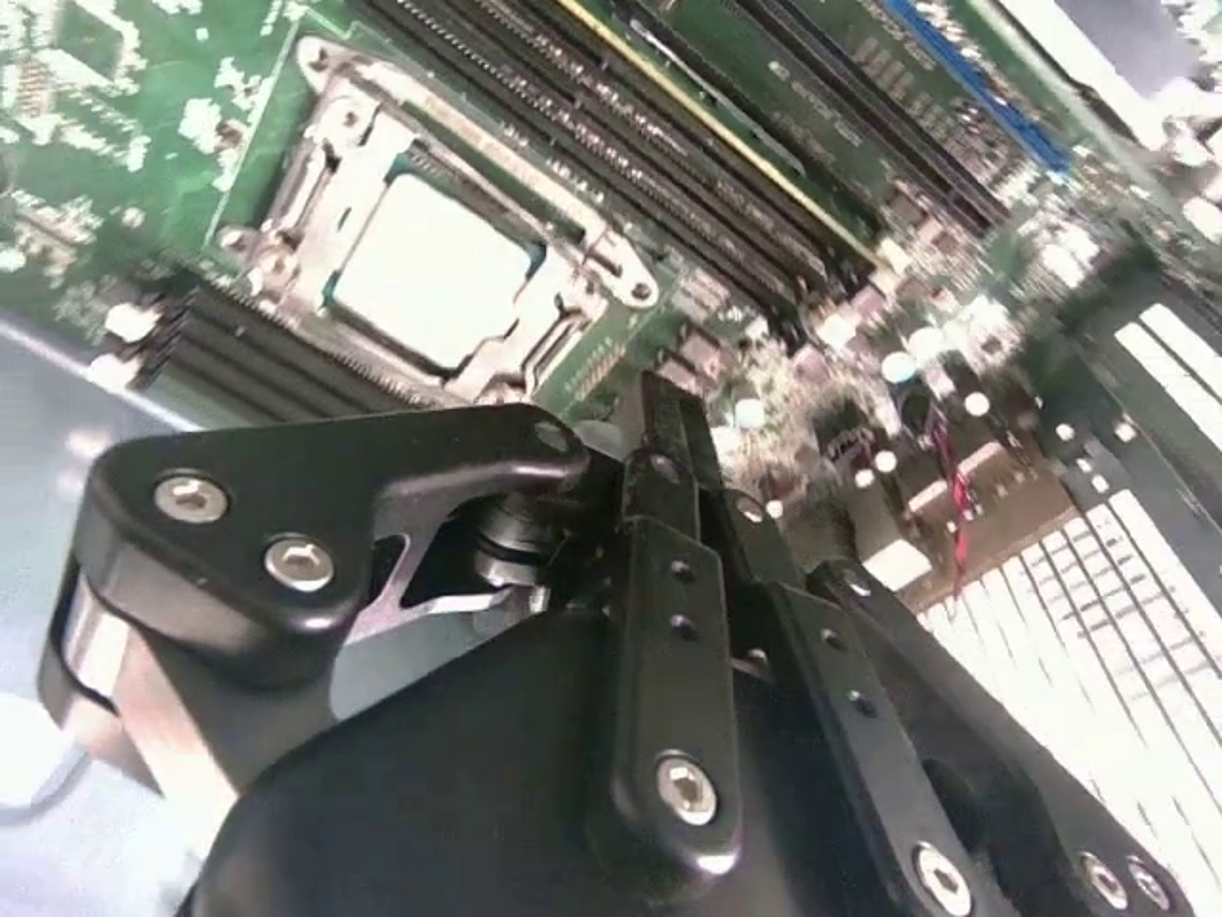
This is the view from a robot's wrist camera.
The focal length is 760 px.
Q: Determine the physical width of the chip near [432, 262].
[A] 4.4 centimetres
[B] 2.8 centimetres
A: A
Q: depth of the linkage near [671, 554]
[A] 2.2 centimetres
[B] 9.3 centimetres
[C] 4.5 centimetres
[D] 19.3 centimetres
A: B
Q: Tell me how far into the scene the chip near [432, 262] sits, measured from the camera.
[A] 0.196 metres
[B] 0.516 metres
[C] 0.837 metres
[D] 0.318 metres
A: A
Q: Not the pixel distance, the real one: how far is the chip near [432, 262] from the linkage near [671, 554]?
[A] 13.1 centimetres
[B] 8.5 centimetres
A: A
